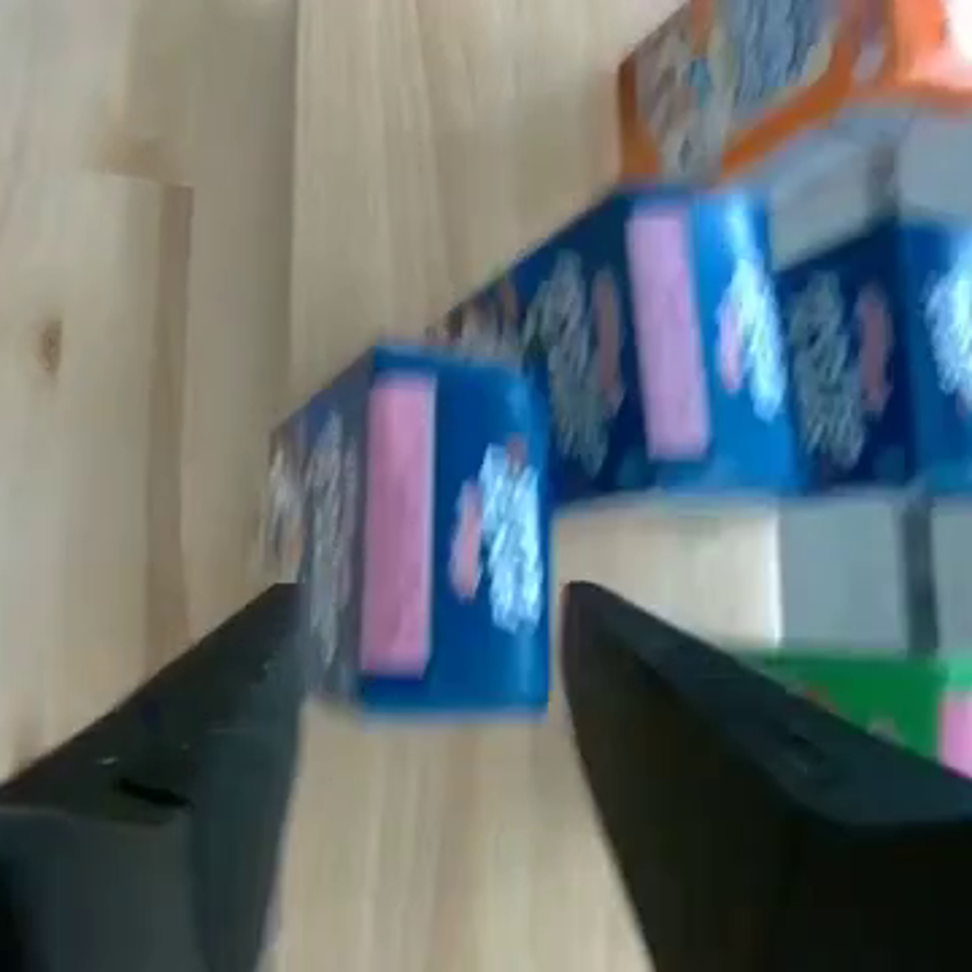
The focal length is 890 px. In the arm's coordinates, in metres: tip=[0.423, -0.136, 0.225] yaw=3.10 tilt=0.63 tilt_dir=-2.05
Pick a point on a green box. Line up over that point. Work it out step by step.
Green box: pixel (916, 716)
Going straight down, the gripper lands at: (329, 643)
Offset right in the image ≈ 0.150 m
Offset up in the image ≈ -0.017 m
Image right, in the arm's axes = (cos(yaw), sin(yaw)) = (cos(3.10), sin(3.10)) = (-0.999, 0.042)
Image up, in the arm's axes = (-sin(yaw), cos(yaw)) = (-0.042, -0.999)
Move = offset right × image right + offset up × image up = 0.150 × (-0.999, 0.042) + (-0.017) × (-0.042, -0.999) = (-0.149, 0.023) m
Target = tip + move = (0.423, -0.136) + (-0.149, 0.023) = (0.274, -0.113) m
Length of the move = √((-0.149)² + 0.023²) = 0.151 m
Lined up already (within 0.02 m)? 0.151 ≥ 0.02, so no
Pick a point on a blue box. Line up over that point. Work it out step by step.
Blue box: pixel (417, 527)
Going straight down, the gripper lands at: (329, 643)
Offset right in the image ≈ 0.014 m
Offset up in the image ≈ 0.021 m
Image right, in the arm's axes = (cos(yaw), sin(yaw)) = (cos(3.10), sin(3.10)) = (-0.999, 0.042)
Image up, in the arm's axes = (-sin(yaw), cos(yaw)) = (-0.042, -0.999)
Move = offset right × image right + offset up × image up = 0.014 × (-0.999, 0.042) + 0.021 × (-0.042, -0.999) = (-0.015, -0.020) m
Target = tip + move = (0.423, -0.136) + (-0.015, -0.020) = (0.408, -0.156) m
Length of the move = √((-0.015)² + (-0.020)²) = 0.025 m
Lined up already (within 0.02 m)? 0.025 ≥ 0.02, so no
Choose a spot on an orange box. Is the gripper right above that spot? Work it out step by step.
Orange box: pixel (808, 66)
Going straight down, the gripper lands at: (329, 643)
Offset right in the image ≈ 0.149 m
Offset up in the image ≈ 0.170 m
Image right, in the arm's axes = (cos(yaw), sin(yaw)) = (cos(3.10), sin(3.10)) = (-0.999, 0.042)
Image up, in the arm's axes = (-sin(yaw), cos(yaw)) = (-0.042, -0.999)
Move = offset right × image right + offset up × image up = 0.149 × (-0.999, 0.042) + 0.170 × (-0.042, -0.999) = (-0.156, -0.164) m
Target = tip + move = (0.423, -0.136) + (-0.156, -0.164) = (0.267, -0.300) m
Length of the move = √((-0.156)² + (-0.164)²) = 0.226 m
Lined up (within 0.02 m)? 0.226 ≥ 0.02, so no
